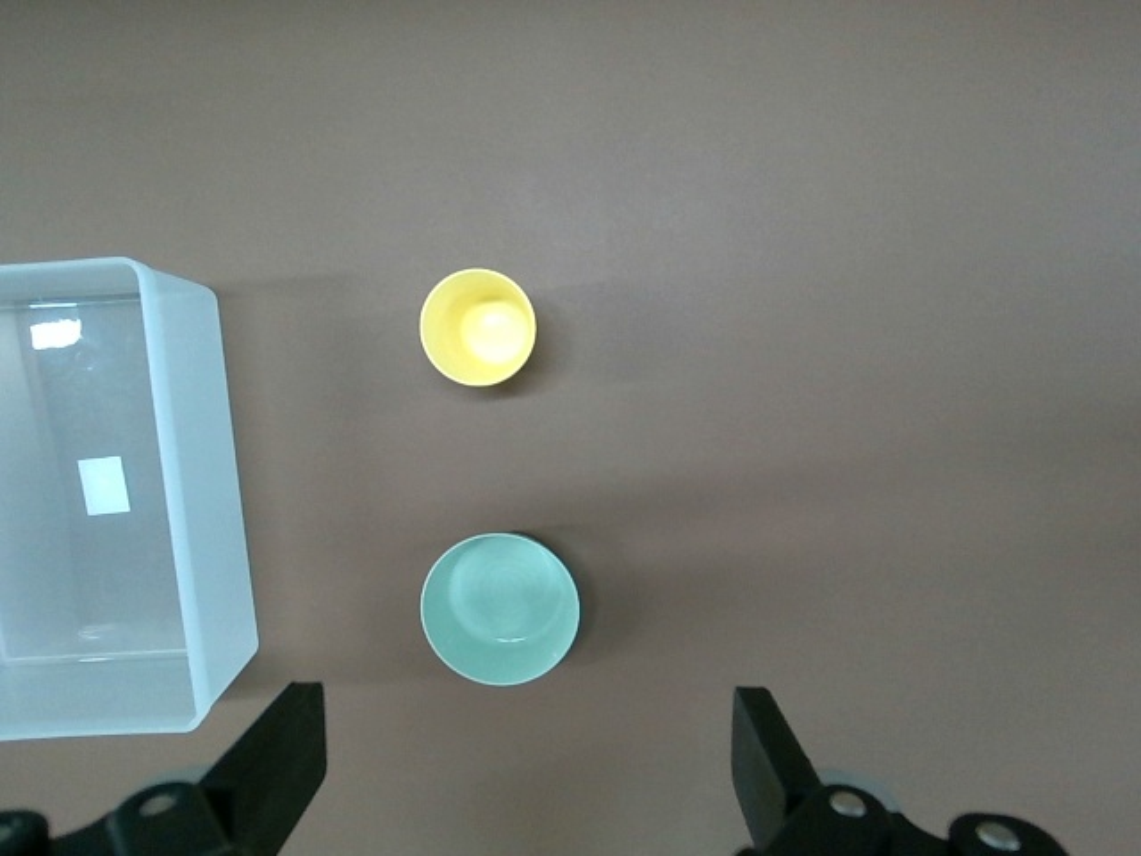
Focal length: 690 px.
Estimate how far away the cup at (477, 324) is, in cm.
50.3
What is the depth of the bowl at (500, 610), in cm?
54.2
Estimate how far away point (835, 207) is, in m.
0.515
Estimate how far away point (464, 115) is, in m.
0.510
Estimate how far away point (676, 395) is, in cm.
54.2
